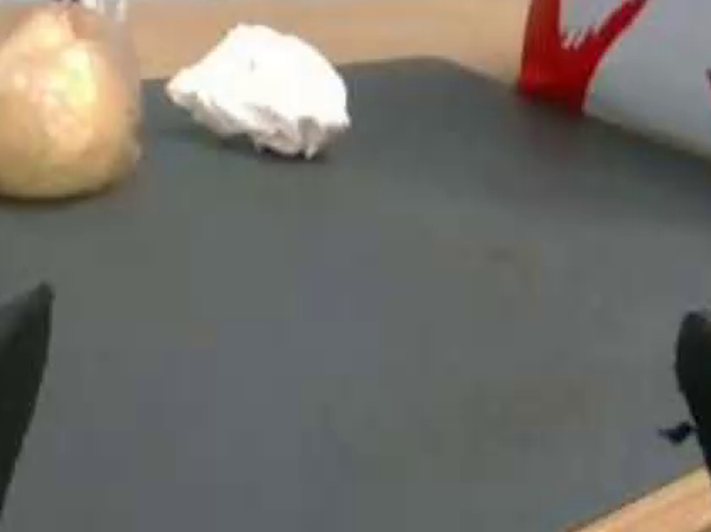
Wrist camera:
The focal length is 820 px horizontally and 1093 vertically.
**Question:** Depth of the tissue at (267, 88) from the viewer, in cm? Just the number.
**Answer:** 42.8

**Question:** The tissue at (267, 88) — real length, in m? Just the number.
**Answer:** 0.086

